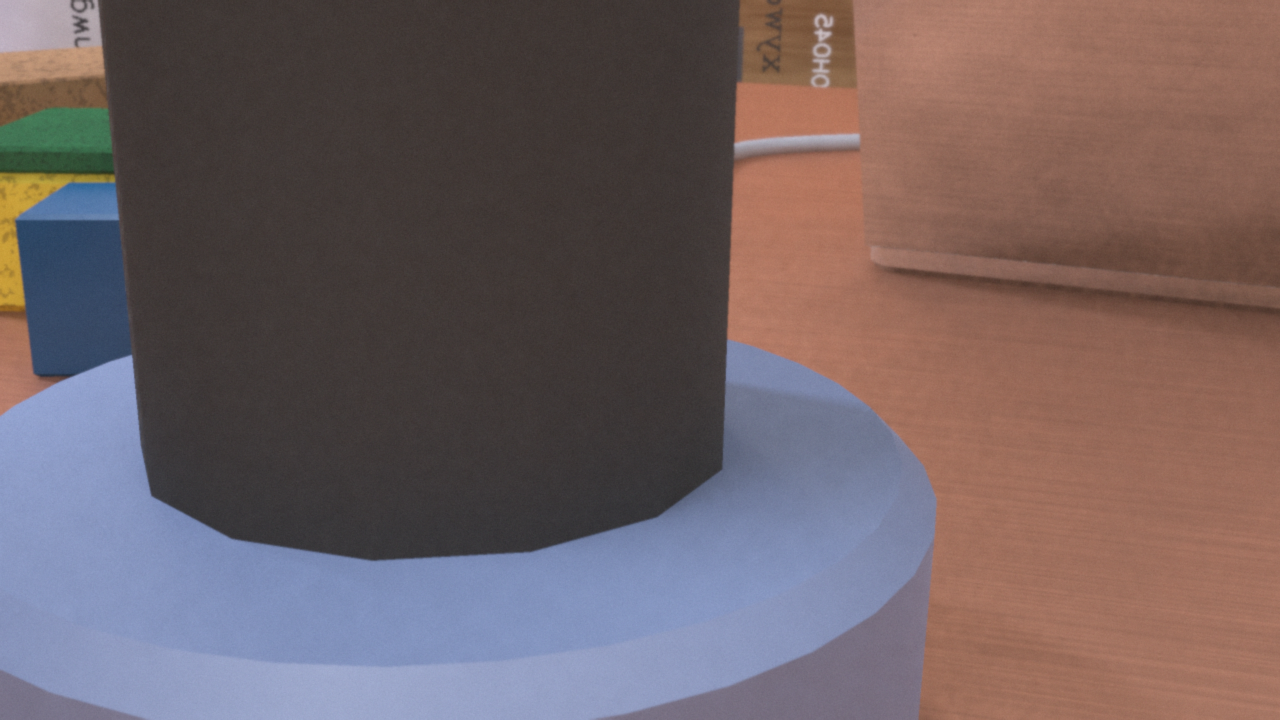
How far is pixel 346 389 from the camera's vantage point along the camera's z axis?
0.415ft

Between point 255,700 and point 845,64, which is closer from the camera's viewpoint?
point 255,700

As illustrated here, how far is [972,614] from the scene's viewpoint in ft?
0.647

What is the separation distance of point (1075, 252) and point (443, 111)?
26.1cm

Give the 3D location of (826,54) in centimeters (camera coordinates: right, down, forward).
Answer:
(10.0, -16.4, 77.7)

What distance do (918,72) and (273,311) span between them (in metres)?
0.235

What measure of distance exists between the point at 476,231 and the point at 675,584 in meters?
0.036

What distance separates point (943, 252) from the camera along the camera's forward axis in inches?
14.35

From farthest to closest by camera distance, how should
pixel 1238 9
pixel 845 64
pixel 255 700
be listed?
pixel 845 64
pixel 1238 9
pixel 255 700

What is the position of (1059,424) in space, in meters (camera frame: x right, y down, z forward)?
(0.078, 0.012, 0.269)

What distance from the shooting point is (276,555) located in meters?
0.132

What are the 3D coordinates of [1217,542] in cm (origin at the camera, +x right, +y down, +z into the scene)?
(8.8, 2.8, 22.1)

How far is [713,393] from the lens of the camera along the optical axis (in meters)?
0.148

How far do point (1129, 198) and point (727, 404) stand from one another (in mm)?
198

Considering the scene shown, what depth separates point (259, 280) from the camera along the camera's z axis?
0.413 feet

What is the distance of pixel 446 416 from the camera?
128mm

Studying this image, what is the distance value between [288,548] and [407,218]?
0.111ft

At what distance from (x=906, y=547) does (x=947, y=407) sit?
139 millimetres

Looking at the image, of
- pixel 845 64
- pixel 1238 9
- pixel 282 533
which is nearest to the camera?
pixel 282 533

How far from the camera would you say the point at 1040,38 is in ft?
1.036

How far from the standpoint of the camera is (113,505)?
142mm

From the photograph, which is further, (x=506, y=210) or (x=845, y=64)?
(x=845, y=64)

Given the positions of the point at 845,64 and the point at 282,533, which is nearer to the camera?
the point at 282,533
